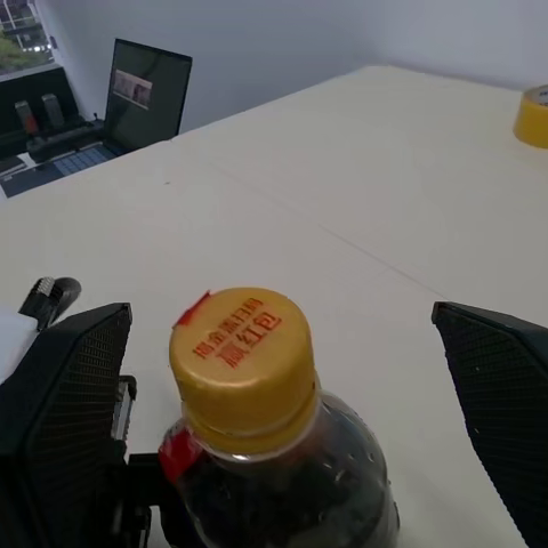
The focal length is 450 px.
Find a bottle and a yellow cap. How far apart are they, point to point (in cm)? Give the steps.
Bottle: at (271, 462), depth ≈ 9.5 cm
Yellow cap: at (240, 348), depth ≈ 8.2 cm
Offset in the image plane ≈ 2.7 cm
Depth offset = 9.5 − 8.2 = 1.3 cm
Total distance = √(offset in the image plane² + depth offset²) = √(2.7² + 1.3²) = 3.0 cm
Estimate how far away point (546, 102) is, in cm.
48.1
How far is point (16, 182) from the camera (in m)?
0.894
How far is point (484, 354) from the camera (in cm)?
8.4
